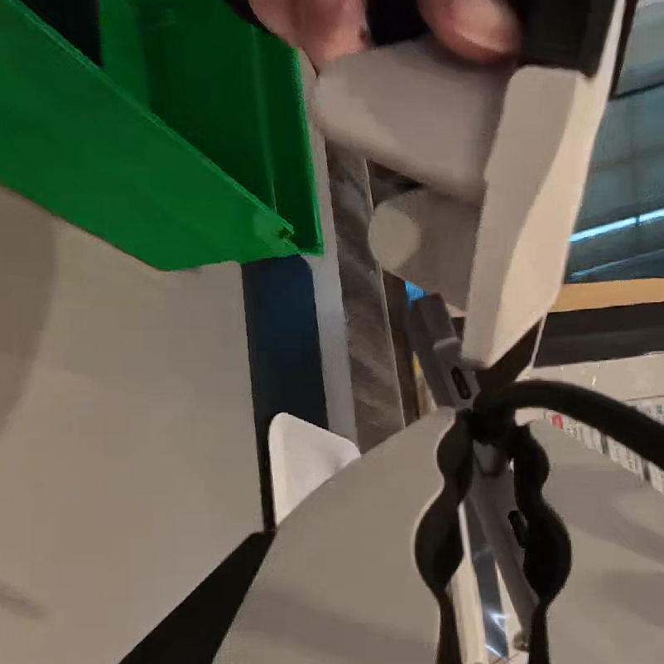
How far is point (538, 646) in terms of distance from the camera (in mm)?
69

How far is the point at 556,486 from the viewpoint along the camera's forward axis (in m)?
0.097

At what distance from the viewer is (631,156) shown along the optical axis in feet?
15.537

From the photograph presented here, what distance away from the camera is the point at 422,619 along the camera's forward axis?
76mm

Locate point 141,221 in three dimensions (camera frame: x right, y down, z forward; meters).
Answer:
(-0.091, -0.052, 0.401)

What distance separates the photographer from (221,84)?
0.491 m

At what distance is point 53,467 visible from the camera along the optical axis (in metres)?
0.345

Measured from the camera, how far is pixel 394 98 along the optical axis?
0.146 meters

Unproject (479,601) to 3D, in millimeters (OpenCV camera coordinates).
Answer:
(94, 174, 400)

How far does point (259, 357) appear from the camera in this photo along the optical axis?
0.541 meters

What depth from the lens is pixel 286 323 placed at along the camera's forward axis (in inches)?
23.62
